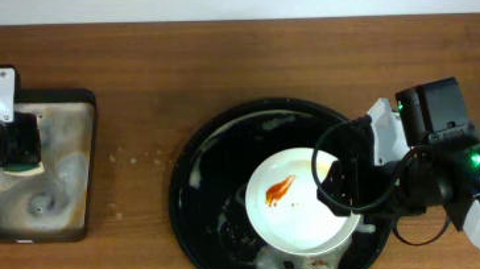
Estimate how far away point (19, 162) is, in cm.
77.3
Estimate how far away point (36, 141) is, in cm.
77.2
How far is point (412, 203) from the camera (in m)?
0.652
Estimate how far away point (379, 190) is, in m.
0.681
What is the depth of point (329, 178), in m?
0.729
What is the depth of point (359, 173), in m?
0.679
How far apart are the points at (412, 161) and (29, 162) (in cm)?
47.5
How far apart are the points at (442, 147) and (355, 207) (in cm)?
13.3
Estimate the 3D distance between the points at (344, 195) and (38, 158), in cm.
39.3
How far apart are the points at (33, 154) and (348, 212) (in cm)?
40.7
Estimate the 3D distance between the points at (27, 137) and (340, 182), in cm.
40.3
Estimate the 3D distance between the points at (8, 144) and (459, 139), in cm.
51.8
